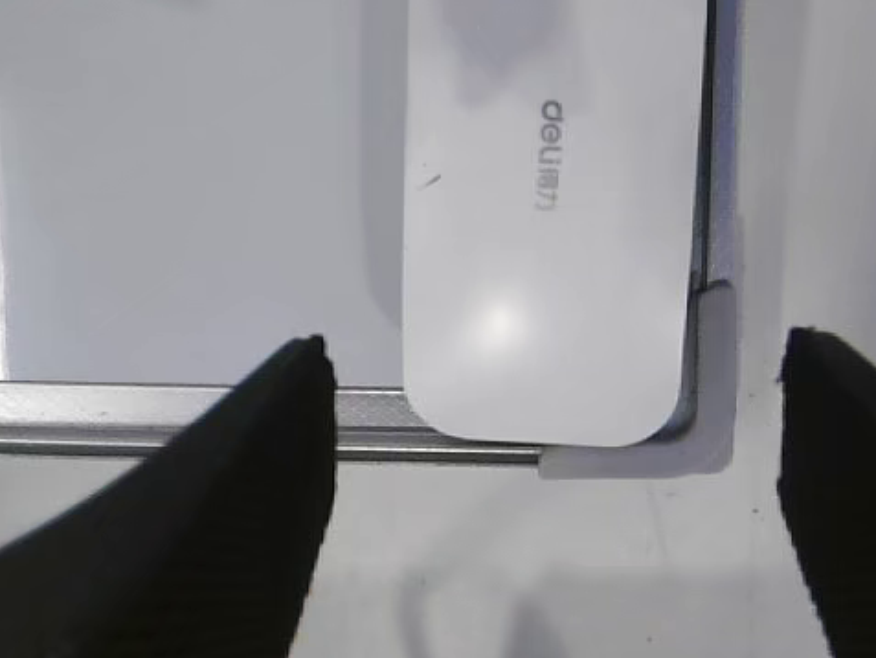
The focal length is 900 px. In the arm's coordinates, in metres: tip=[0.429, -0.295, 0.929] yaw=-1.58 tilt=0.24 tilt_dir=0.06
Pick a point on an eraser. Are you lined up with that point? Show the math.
Eraser: at (555, 135)
Where the gripper would land: (553, 262)
Error right in the picture ≈ 0.001 m
Error up in the picture ≈ 0.027 m
Picture right, in the arm's axes = (cos(yaw), sin(yaw)) = (cos(-1.58), sin(-1.58)) = (-0.009, -1.000)
Picture up, in the arm's axes = (-sin(yaw), cos(yaw)) = (1.000, -0.009)
Move = error right * picture right + error up * picture up = 0.001 * (-0.009, -1.000) + 0.027 * (1.000, -0.009) = (0.027, -0.001) m
Target = tip + move = (0.429, -0.295) + (0.027, -0.001) = (0.456, -0.296) m
Distance to move = sqrt(0.027^2 + (-0.001)^2) = 0.027 m
Lined up (within 0.02 m)? 0.027 >= 0.02, so no
